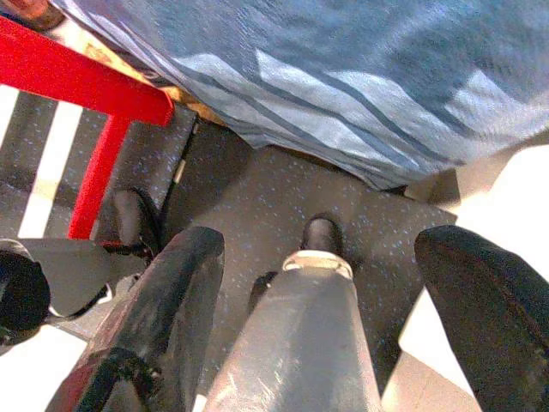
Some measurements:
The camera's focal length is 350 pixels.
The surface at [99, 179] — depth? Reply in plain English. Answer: It's roughly 0.517 metres from the lens.
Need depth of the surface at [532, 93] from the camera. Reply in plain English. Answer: It's about 0.183 metres away.
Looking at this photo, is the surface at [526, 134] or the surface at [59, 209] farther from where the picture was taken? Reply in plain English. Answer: The more distant is the surface at [59, 209].
